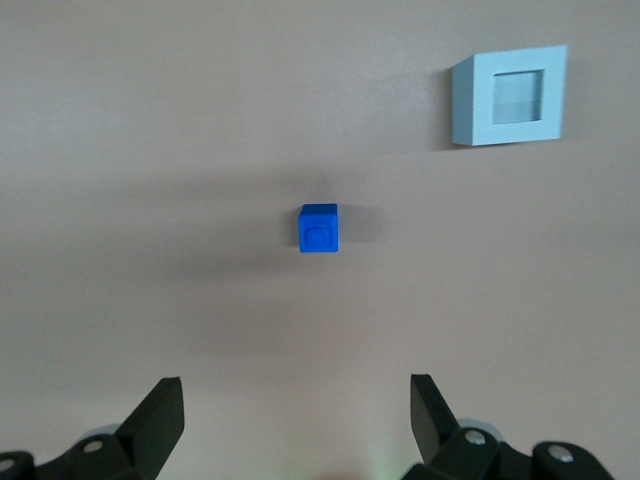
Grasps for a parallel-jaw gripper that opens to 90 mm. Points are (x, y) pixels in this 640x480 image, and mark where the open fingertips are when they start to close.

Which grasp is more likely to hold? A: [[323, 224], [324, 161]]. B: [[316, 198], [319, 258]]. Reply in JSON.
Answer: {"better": "B", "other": "finger_hits_object"}

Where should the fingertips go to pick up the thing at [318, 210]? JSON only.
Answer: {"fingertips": [[292, 230], [346, 226]]}

